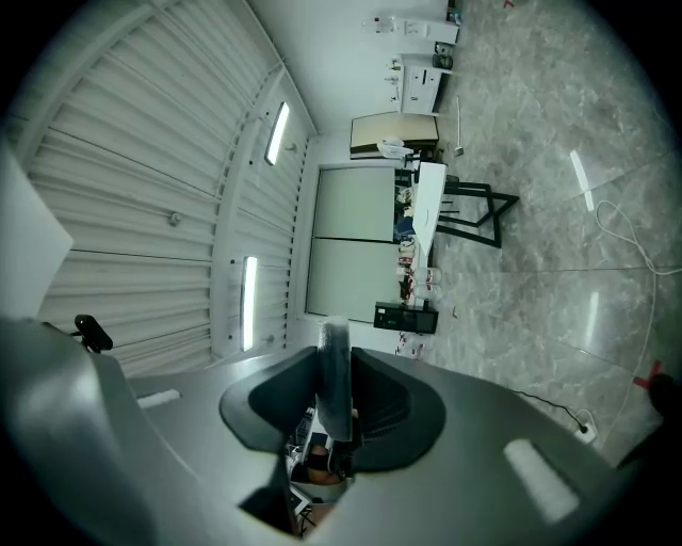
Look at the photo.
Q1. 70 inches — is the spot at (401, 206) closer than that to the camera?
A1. no

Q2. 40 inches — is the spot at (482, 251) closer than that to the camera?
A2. no

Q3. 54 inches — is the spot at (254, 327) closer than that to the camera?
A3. no

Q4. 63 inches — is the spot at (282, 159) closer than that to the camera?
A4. no

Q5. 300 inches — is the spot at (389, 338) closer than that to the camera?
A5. yes

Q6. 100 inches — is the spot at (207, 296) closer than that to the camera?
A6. yes

